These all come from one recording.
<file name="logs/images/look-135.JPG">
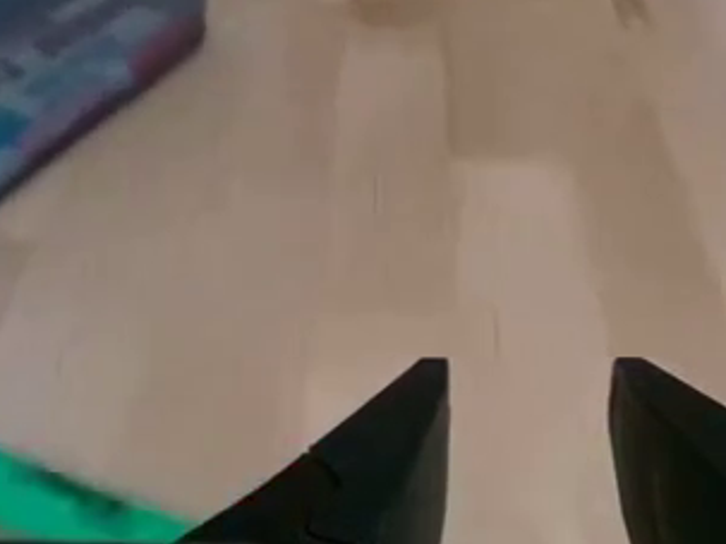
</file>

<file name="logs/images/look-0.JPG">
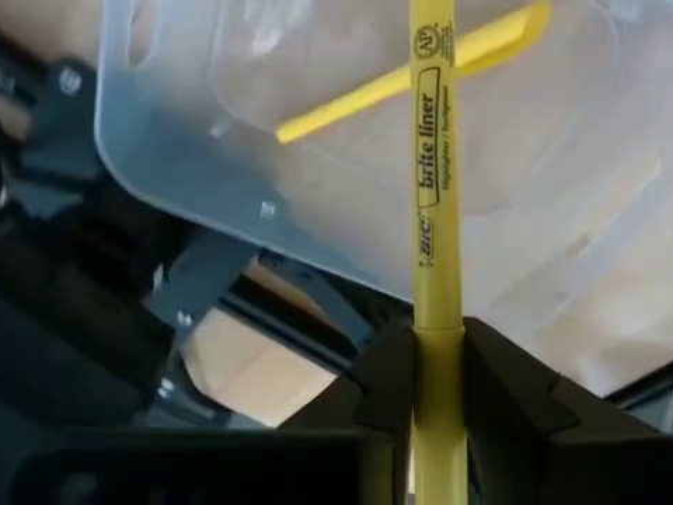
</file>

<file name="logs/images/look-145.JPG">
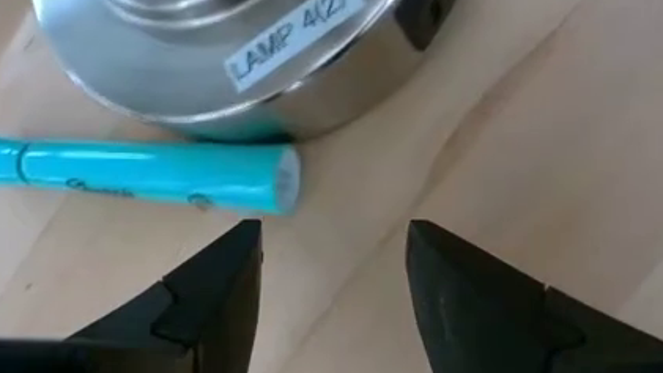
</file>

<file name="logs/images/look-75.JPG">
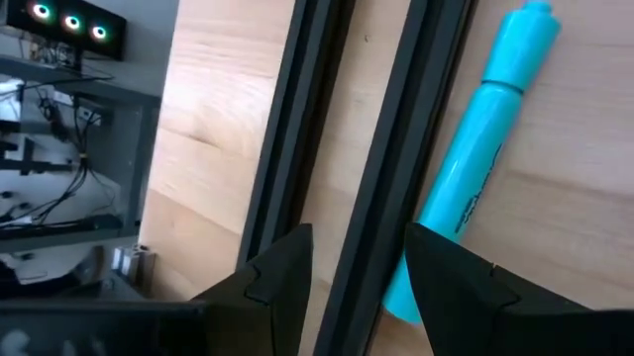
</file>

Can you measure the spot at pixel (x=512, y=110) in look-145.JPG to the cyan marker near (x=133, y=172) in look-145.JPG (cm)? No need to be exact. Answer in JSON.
{"value_cm": 10}
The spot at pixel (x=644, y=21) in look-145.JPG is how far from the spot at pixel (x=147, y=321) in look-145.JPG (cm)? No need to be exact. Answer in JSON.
{"value_cm": 12}
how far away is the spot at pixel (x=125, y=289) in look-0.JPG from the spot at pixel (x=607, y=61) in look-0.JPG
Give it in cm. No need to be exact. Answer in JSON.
{"value_cm": 27}
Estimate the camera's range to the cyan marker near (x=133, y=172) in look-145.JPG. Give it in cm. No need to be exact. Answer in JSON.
{"value_cm": 14}
